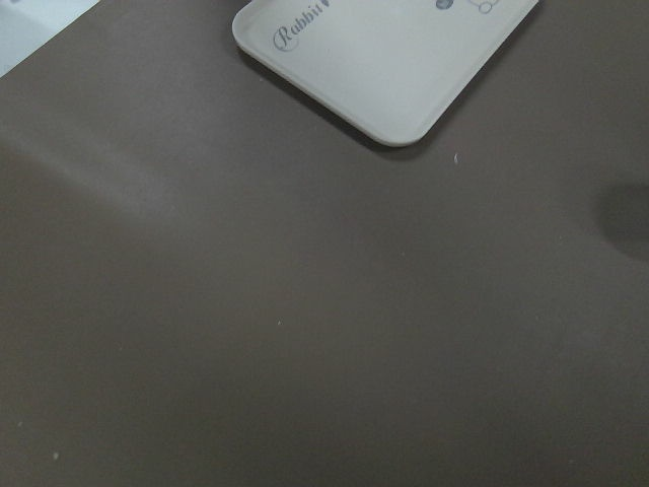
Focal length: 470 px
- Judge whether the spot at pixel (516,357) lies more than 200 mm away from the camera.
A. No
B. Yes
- B.
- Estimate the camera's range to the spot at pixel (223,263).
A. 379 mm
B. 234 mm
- A.
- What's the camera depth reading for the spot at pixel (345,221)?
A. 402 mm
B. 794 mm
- A.
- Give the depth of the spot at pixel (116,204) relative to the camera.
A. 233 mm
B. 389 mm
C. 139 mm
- B.
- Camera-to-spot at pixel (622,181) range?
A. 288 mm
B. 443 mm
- B.
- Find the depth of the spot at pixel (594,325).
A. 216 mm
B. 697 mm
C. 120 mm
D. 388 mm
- D.
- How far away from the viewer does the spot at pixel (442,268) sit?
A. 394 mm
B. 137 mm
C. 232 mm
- A.
